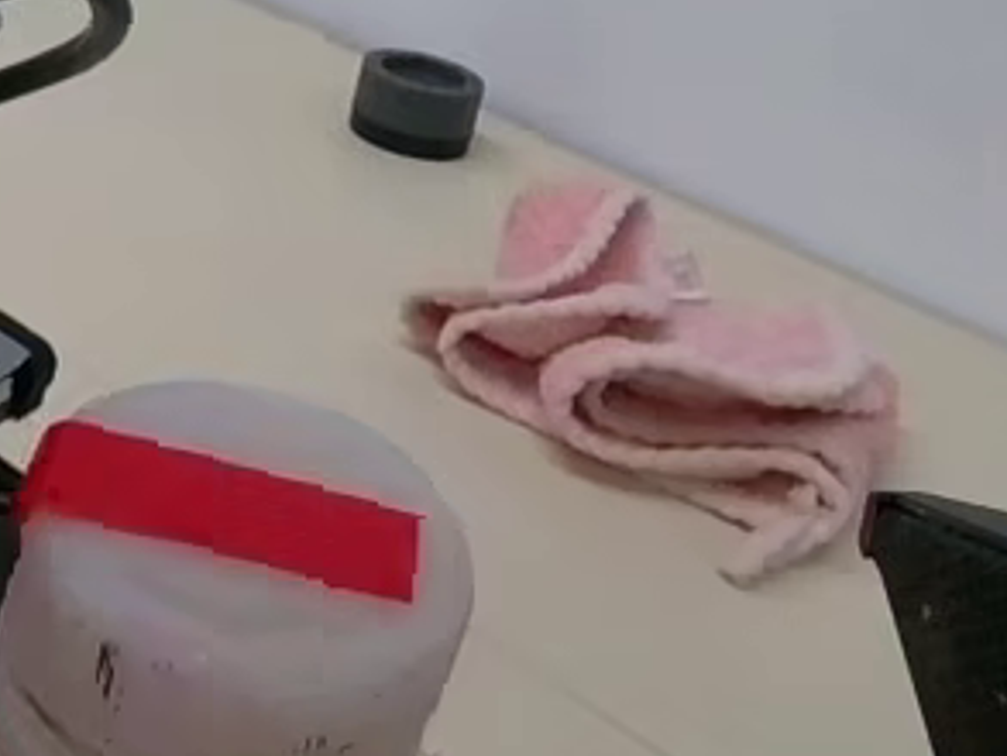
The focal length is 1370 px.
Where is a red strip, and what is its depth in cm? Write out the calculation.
Location: (135, 486)
Endpoints: (33, 467), (416, 550)
Apparent size = sqrt((416 - 33)^2 + (550 - 467)^2) = 392 px
Real size ≈ 3.5 cm
Distance from the camera = focal length * real size / apparent size = 1370 * 3.5 / 392 = 12.2 cm
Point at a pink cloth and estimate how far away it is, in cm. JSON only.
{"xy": [747, 410], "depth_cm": 46.5}
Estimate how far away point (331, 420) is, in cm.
12.7
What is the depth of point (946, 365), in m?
0.608
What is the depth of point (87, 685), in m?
0.113
